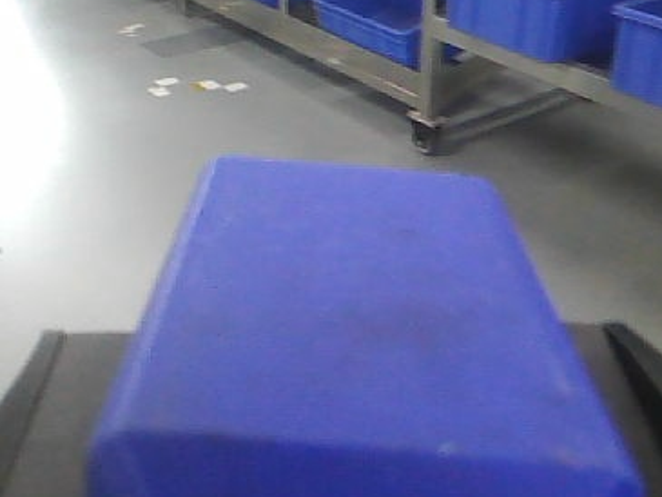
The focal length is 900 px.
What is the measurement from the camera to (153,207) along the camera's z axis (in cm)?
211.8

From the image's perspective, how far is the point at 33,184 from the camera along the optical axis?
2.205 m

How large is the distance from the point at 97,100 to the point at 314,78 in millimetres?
655

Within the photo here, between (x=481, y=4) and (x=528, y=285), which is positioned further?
(x=481, y=4)

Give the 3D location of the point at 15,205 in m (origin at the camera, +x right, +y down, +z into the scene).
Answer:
(-0.746, -0.103, 2.128)

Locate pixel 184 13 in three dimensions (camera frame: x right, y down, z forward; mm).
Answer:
(-535, -855, 3184)

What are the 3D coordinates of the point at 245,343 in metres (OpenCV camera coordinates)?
(-0.008, 0.009, 0.088)

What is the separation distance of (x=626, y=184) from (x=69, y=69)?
5.598ft

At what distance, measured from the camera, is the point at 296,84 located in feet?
8.814

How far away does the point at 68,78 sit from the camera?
273.1 cm

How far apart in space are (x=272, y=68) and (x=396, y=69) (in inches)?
22.68

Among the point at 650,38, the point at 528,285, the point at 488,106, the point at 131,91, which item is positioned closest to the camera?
the point at 528,285

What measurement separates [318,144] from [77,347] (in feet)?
7.485

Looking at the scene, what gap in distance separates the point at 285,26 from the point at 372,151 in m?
0.613

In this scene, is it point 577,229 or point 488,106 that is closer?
point 577,229

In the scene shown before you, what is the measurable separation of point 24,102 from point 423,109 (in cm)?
117.6

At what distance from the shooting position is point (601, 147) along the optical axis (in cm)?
234.5

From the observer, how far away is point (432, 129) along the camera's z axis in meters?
2.257

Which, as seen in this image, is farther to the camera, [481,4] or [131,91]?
[131,91]

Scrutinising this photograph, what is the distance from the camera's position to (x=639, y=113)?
169.2 cm

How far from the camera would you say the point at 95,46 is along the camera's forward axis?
295.4 cm

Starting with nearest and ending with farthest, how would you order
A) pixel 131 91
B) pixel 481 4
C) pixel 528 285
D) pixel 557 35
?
pixel 528 285, pixel 557 35, pixel 481 4, pixel 131 91

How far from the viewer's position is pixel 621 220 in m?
2.059
